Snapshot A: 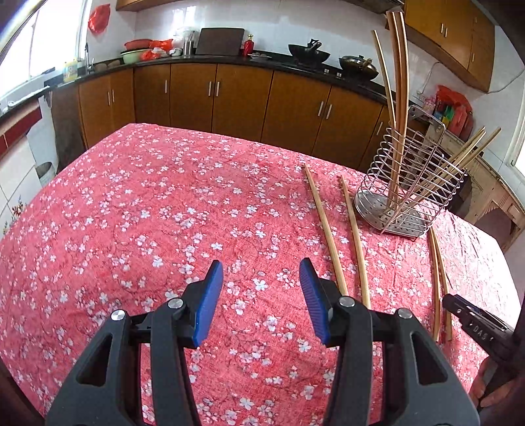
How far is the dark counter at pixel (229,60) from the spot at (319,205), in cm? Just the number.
127.4

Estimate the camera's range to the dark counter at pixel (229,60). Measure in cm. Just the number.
102.2

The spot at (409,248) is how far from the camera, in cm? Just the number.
22.7

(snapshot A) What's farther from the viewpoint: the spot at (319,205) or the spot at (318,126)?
spot at (318,126)

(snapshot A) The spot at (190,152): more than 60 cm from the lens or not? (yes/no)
no

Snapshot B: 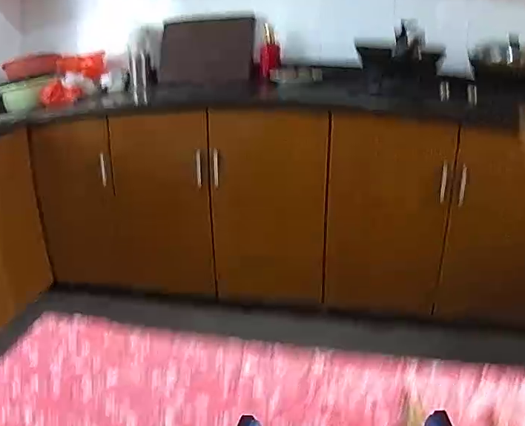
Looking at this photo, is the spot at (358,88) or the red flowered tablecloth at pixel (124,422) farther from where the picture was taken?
spot at (358,88)

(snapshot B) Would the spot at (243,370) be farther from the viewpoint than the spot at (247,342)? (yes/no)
no

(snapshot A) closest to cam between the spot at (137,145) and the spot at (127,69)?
spot at (137,145)

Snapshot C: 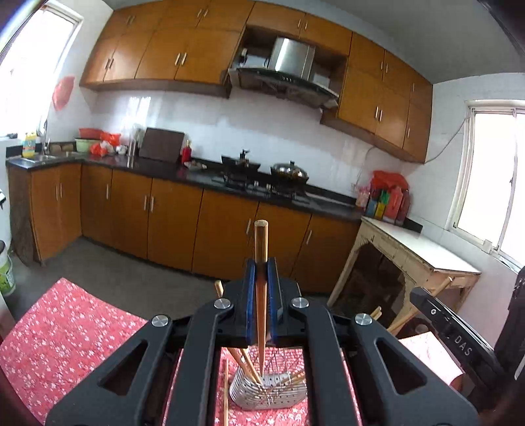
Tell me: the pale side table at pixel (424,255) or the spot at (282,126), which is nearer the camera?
pale side table at pixel (424,255)

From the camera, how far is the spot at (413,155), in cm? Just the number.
148.9

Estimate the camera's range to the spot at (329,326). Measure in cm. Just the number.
6.2

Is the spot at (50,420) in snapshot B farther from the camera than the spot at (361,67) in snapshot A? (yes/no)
no

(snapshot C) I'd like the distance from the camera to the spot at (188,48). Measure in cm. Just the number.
112.2

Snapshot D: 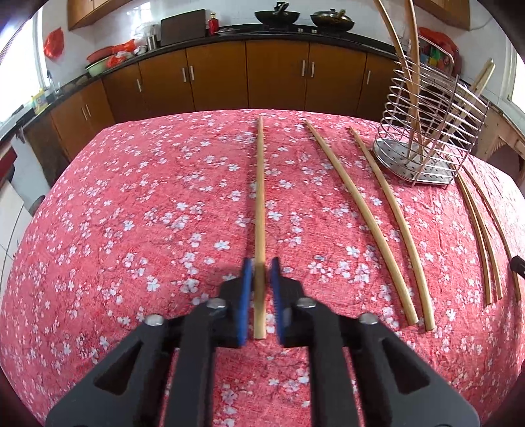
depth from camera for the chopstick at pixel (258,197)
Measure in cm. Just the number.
16.5

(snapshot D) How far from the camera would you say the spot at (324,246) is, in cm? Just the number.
13.9

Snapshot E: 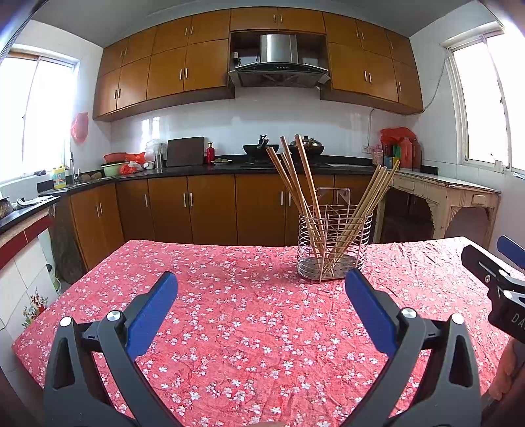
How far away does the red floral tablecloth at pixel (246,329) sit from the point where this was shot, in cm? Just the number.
25.3

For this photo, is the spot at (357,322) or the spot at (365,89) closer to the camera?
spot at (357,322)

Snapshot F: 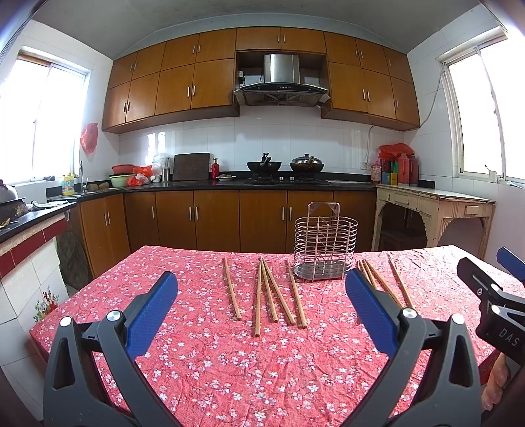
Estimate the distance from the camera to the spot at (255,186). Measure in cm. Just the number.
154.1

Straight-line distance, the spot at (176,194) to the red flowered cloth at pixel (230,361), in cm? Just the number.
155.3

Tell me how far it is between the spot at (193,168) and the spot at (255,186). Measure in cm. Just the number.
85.8

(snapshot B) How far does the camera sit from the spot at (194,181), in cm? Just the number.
148.0

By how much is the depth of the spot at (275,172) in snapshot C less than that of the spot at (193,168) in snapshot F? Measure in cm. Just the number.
49.2

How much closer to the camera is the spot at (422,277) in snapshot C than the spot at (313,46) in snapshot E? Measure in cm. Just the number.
83.7

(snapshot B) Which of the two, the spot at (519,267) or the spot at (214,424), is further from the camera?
spot at (519,267)

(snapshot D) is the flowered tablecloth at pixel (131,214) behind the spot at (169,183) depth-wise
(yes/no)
no

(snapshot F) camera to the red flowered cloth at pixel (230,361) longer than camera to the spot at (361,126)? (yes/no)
no

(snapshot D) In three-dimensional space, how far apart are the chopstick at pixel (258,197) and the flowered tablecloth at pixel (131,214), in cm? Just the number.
11.9

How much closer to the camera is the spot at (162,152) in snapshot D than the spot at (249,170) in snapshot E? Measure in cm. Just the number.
122.7

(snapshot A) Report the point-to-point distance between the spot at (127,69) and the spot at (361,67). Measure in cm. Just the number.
175.3

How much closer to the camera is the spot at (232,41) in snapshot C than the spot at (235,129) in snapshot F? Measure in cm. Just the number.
86.9

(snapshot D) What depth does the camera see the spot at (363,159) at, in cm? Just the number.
20.8

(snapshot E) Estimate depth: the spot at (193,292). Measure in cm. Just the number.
32.9

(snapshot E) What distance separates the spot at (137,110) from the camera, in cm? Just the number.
167.7

